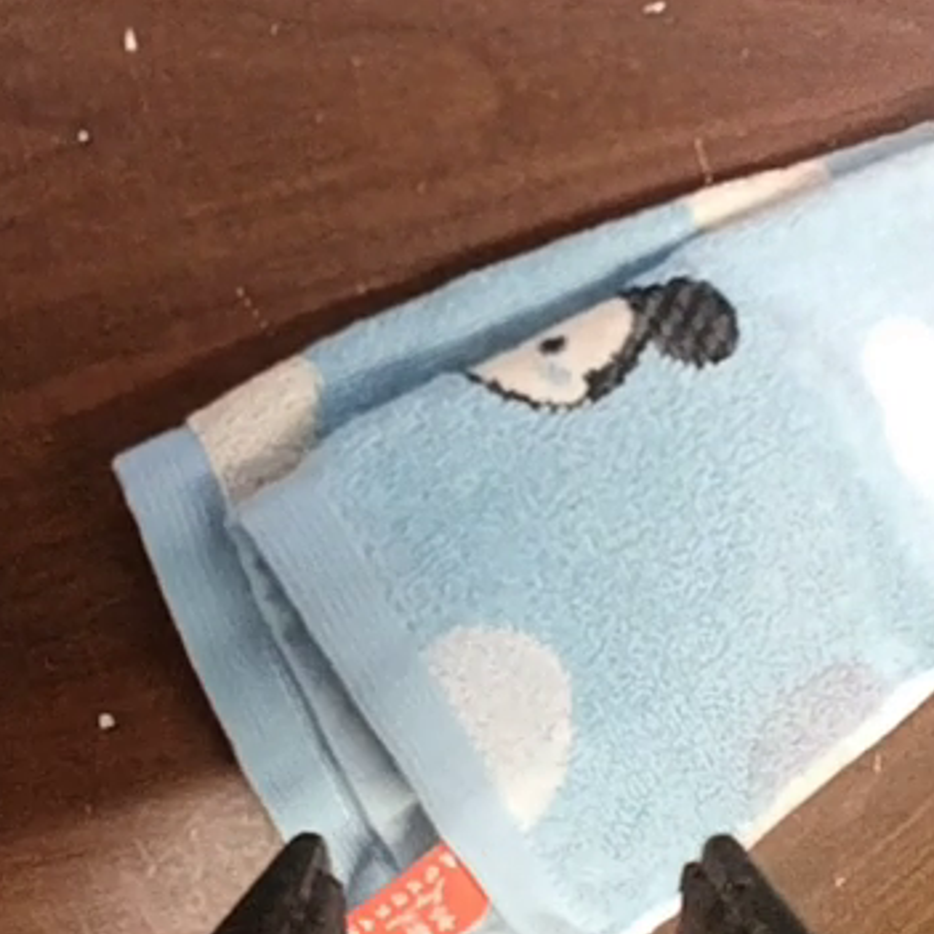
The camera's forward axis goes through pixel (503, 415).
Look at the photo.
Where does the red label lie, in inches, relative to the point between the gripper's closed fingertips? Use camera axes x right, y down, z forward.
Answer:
-0.5, 1.3, 1.9
